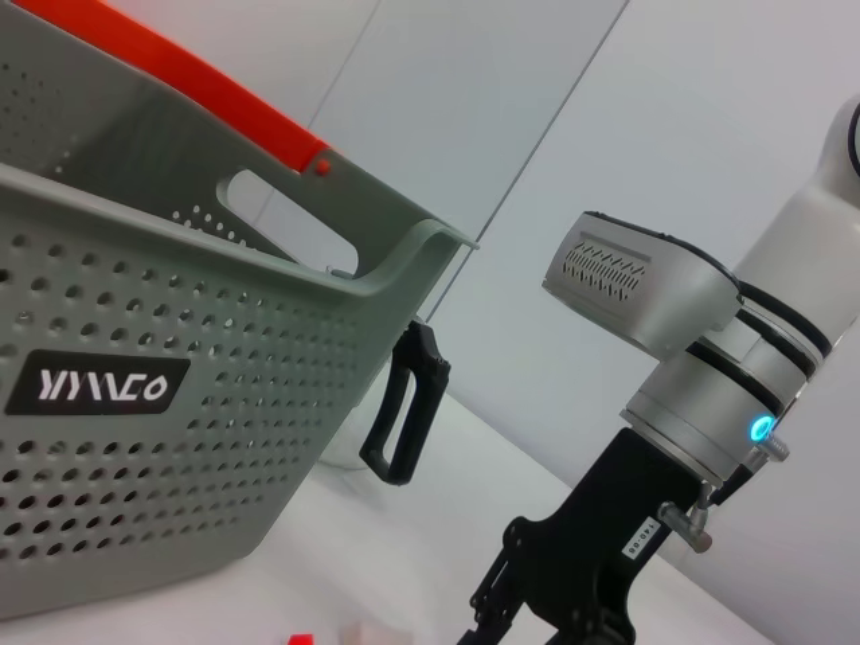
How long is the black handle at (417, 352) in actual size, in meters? 0.106 m
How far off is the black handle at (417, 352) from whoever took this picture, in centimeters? 54.5 cm
